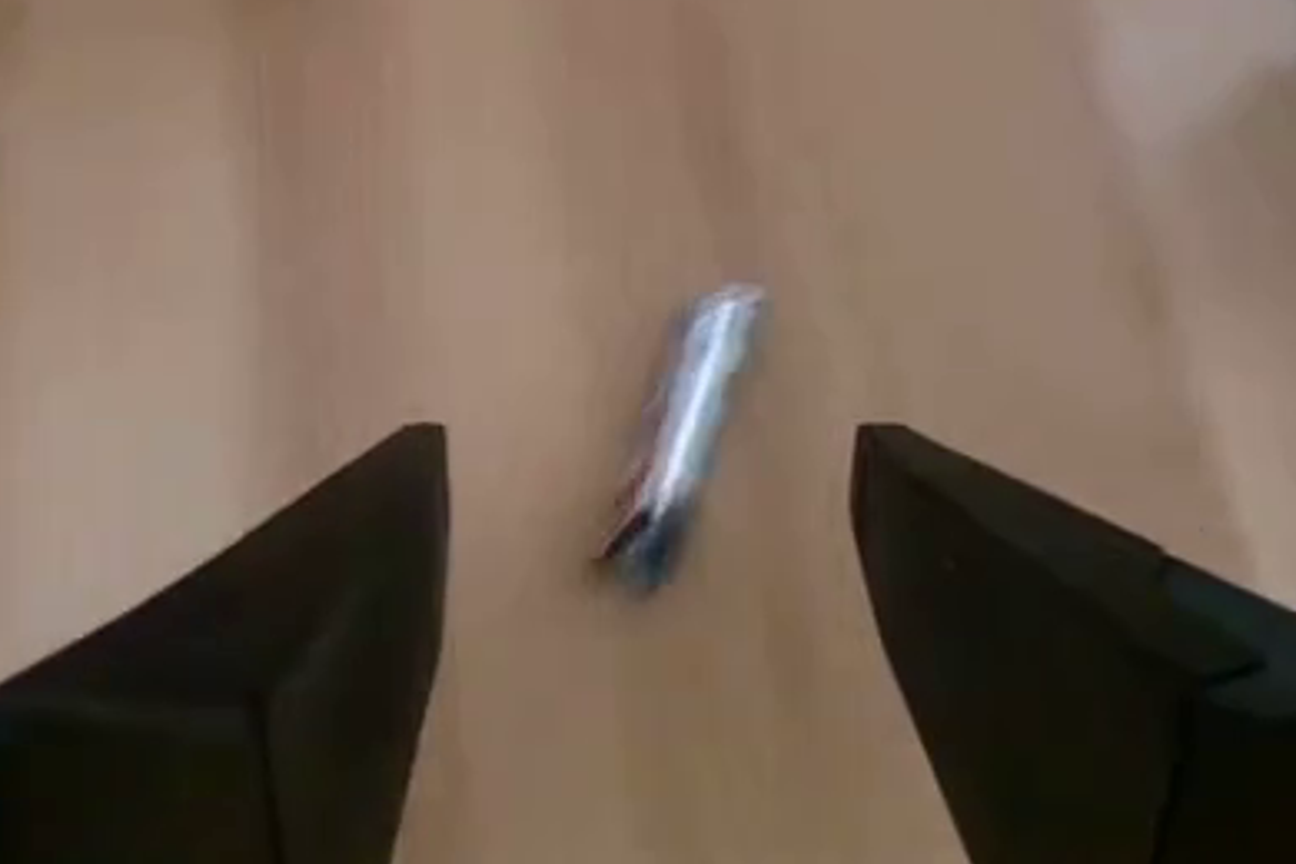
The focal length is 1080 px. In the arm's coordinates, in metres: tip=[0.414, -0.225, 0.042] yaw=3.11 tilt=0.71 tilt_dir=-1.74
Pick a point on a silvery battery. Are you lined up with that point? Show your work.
Silvery battery: pixel (712, 343)
Spot straight below the gripper: (621, 523)
Gap right in the picture ≈ 0.013 m
Gap up in the picture ≈ 0.024 m
Picture right, in the arm's axes = (cos(yaw), sin(yaw)) = (cos(3.11), sin(3.11)) = (-1.000, 0.032)
Picture up, in the arm's axes = (-sin(yaw), cos(yaw)) = (-0.032, -1.000)
Move = gap right × picture right + gap up × picture up = 0.013 × (-1.000, 0.032) + 0.024 × (-0.032, -1.000) = (-0.014, -0.024) m
New position = tip + move = (0.414, -0.225) + (-0.014, -0.024) = (0.400, -0.249) m
Distance to move = √((-0.014)² + (-0.024)²) = 0.028 m
Lined up (within 0.02 m)? 0.028 ≥ 0.02, so no
